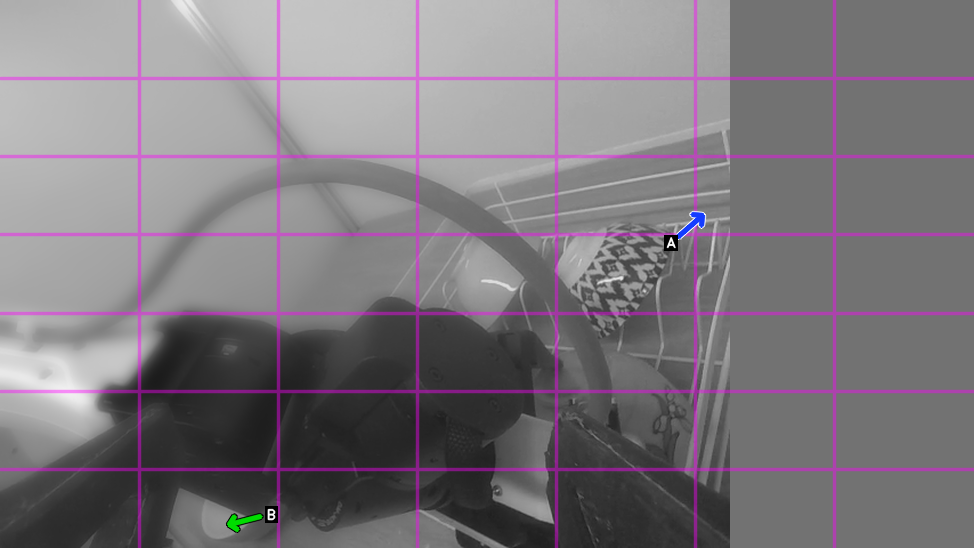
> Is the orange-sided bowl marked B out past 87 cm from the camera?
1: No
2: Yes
1: No
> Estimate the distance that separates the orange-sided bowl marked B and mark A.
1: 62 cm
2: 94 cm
1: 62 cm
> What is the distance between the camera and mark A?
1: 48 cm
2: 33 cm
1: 48 cm
